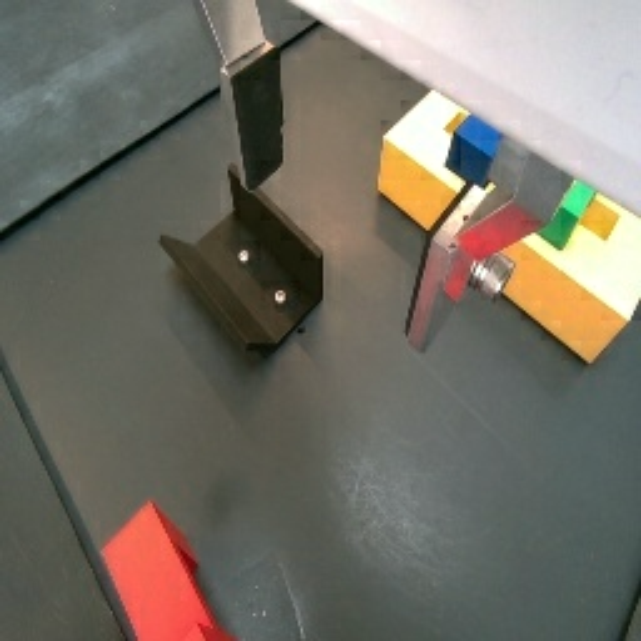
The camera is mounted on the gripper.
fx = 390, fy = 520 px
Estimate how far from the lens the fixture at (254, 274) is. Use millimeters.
It's roughly 368 millimeters from the lens.
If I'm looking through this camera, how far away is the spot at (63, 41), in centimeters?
About 41.5 centimeters.
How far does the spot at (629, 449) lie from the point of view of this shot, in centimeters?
Looks like 30.0 centimeters.
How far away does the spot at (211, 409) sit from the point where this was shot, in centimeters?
Depth: 31.9 centimeters.
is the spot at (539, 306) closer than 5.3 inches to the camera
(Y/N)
N
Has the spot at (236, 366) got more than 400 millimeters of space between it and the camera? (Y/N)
N
